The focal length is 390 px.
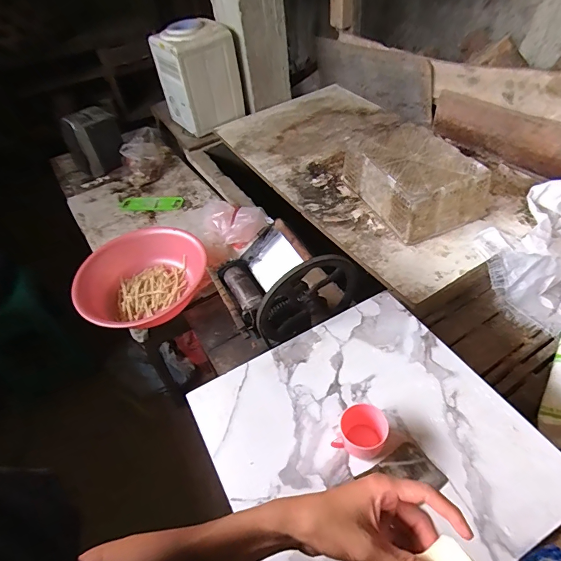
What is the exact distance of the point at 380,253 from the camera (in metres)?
1.297

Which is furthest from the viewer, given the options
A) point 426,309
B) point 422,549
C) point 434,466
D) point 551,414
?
point 426,309

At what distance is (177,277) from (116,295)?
0.696 feet

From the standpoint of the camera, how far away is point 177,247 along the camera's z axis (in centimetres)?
137.2

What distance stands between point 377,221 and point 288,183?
0.435m

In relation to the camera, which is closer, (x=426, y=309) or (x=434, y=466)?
(x=434, y=466)

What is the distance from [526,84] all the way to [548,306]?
79.5 centimetres

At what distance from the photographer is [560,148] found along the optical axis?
1.411m

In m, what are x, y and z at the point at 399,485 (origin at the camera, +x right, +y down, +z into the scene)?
(0.105, 0.180, 0.348)

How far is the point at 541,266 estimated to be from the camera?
1245mm

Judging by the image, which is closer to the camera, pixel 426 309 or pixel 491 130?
pixel 426 309

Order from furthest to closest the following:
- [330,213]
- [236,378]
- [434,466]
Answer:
[330,213] > [236,378] > [434,466]

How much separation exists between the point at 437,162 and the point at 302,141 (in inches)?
27.56

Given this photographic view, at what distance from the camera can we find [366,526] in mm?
338

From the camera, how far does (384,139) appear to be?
1474 millimetres

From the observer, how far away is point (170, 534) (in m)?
0.388

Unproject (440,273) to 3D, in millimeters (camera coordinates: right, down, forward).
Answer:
(486, -21, 1197)

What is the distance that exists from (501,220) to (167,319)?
3.760ft

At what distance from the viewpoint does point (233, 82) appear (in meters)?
1.945

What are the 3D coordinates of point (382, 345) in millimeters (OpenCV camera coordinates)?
(209, 133, 807)

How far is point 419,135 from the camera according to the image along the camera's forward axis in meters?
1.466

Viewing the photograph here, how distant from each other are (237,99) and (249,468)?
5.988 ft

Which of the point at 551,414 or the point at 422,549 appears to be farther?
the point at 551,414
